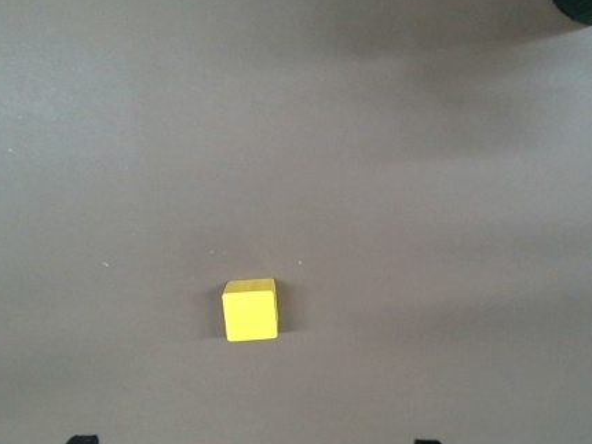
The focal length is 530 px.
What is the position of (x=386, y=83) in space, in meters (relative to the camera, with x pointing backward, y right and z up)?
(-0.530, 0.088, 0.135)

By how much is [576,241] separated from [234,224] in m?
0.357

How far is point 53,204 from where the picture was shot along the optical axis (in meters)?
0.541

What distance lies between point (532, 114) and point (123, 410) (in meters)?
0.531

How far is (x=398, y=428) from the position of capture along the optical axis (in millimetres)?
581

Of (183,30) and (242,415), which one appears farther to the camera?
(242,415)

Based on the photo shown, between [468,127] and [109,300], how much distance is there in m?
0.409

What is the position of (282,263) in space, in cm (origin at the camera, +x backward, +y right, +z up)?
(-55.3, -1.4, -4.4)

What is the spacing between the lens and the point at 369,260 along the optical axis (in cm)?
55.4

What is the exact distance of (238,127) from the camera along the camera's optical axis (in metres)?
0.534

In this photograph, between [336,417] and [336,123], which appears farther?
[336,417]

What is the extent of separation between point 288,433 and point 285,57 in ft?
1.310

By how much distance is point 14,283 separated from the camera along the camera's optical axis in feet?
1.809

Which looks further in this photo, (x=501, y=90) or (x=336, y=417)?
(x=336, y=417)

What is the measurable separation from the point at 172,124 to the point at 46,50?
0.138 meters

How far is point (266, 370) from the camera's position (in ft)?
1.866

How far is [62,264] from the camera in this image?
1.803 ft

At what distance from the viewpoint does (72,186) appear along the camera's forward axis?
1.768ft

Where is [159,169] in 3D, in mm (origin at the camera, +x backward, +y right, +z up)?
(-538, -137, 52)

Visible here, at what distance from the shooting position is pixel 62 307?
0.556m

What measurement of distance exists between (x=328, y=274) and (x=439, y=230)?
0.124m
